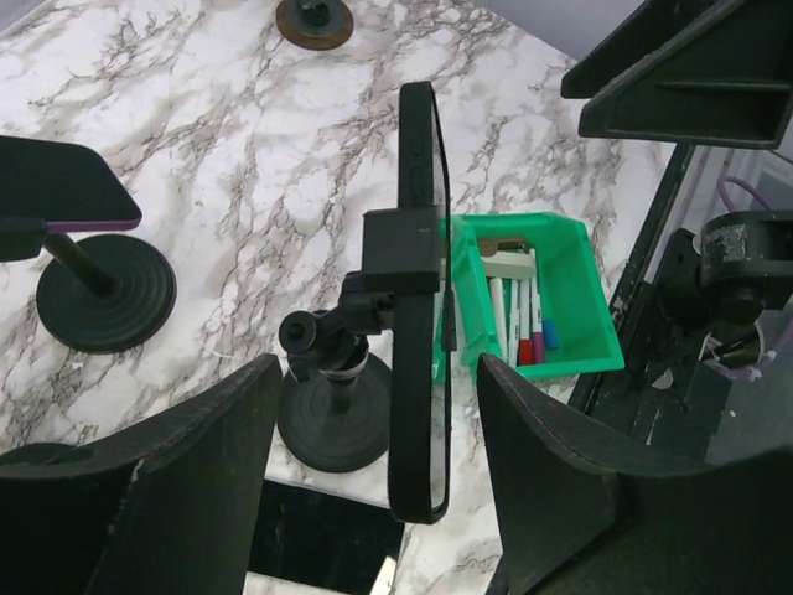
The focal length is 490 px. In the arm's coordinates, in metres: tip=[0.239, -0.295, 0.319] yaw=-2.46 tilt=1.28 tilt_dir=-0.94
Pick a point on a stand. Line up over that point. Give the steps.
Stand: at (105, 294)
Going straight down, the gripper lands at: (378, 365)
Error right in the image ≈ -0.208 m
Error up in the image ≈ 0.133 m
Image right, in the arm's axes = (cos(yaw), sin(yaw)) = (cos(-2.46), sin(-2.46)) = (-0.777, -0.630)
Image up, in the arm's axes = (-sin(yaw), cos(yaw)) = (0.630, -0.777)
Move = error right × image right + error up × image up = -0.208 × (-0.777, -0.630) + 0.133 × (0.630, -0.777) = (0.245, 0.028) m
New position = tip + move = (0.239, -0.295) + (0.245, 0.028) = (0.484, -0.267) m
Length of the move = √(0.245² + 0.028²) = 0.247 m
Lined up to begin with (within 0.02 m)? 0.247 ≥ 0.02, so no
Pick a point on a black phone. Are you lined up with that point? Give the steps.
Black phone: at (419, 455)
Going straight down, the gripper lands at: (378, 365)
Error right in the image ≈ 0.010 m
Error up in the image ≈ -0.027 m
Image right, in the arm's axes = (cos(yaw), sin(yaw)) = (cos(-2.46), sin(-2.46)) = (-0.777, -0.630)
Image up, in the arm's axes = (-sin(yaw), cos(yaw)) = (0.630, -0.777)
Move = error right × image right + error up × image up = 0.010 × (-0.777, -0.630) + (-0.027) × (0.630, -0.777) = (-0.025, 0.015) m
New position = tip + move = (0.239, -0.295) + (-0.025, 0.015) = (0.214, -0.280) m
Length of the move = √((-0.025)² + 0.015²) = 0.029 m
Lined up (within 0.02 m)? 0.029 ≥ 0.02, so no
